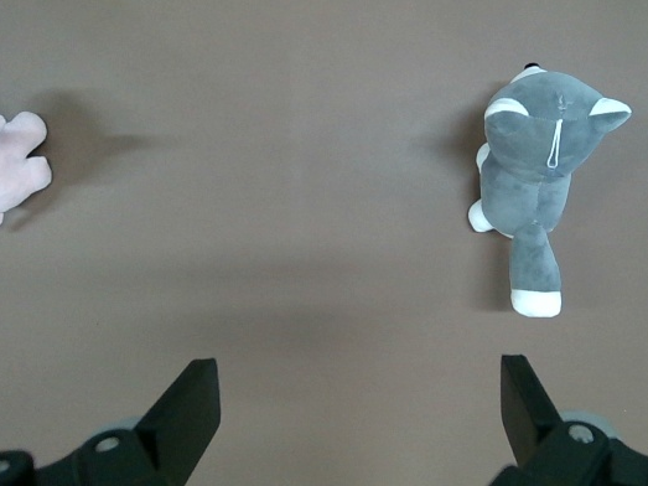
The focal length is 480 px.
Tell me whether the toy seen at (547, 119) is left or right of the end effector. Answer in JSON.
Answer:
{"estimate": "right"}
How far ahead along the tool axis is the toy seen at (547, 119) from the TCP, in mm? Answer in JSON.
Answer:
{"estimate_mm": 304}
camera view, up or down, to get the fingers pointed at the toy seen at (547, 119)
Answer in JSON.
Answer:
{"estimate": "up"}
